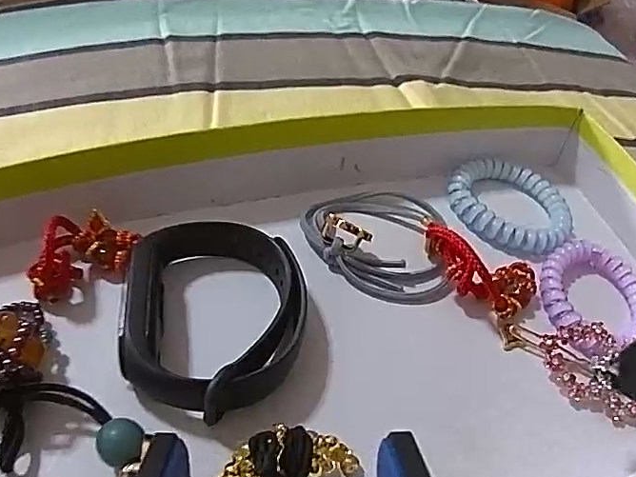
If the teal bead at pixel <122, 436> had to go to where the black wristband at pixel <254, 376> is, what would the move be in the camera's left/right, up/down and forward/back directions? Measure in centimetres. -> 3.2 cm right, then 1.4 cm up, then 1.2 cm forward.
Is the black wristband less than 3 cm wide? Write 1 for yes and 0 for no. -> 0
